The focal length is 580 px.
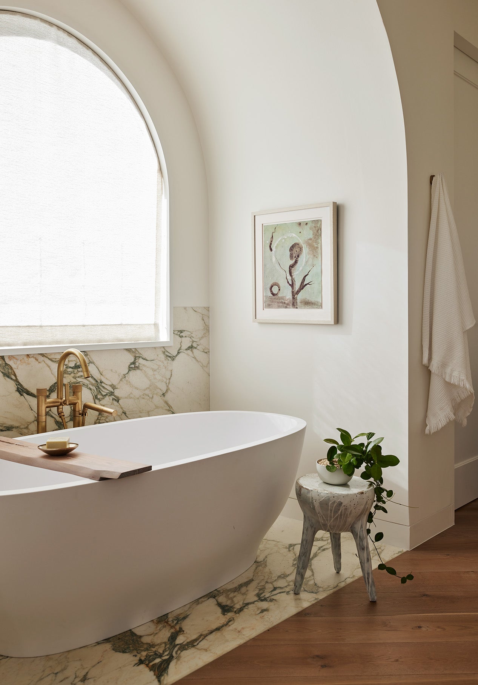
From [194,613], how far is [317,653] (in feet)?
1.61

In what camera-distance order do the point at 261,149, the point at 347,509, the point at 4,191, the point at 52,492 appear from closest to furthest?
the point at 52,492
the point at 347,509
the point at 4,191
the point at 261,149

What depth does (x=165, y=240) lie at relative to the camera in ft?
11.1

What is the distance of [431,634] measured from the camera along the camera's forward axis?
2018mm

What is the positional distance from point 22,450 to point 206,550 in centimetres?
78

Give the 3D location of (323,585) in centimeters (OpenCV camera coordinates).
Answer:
(35, 100, 240)

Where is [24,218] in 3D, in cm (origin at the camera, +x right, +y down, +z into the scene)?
(-101, -58, 275)

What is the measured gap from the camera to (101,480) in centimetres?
176

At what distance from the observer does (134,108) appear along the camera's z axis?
10.6 feet

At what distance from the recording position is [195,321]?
3.56 metres

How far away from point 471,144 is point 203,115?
1590 millimetres

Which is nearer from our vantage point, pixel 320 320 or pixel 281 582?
pixel 281 582

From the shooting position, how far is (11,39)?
8.77 feet

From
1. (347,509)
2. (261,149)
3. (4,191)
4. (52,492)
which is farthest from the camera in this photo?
(261,149)

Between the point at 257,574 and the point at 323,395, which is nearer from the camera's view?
the point at 257,574

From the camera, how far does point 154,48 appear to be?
3262 mm

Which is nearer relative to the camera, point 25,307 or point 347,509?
point 347,509

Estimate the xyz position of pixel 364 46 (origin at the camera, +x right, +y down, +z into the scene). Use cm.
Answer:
(58, -136, 268)

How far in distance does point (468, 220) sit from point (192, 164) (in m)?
1.66

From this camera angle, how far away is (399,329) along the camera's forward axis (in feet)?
9.04

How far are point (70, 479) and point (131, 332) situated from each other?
3.30ft

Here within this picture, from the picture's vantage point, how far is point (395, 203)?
8.97 feet

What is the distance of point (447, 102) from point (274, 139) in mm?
904
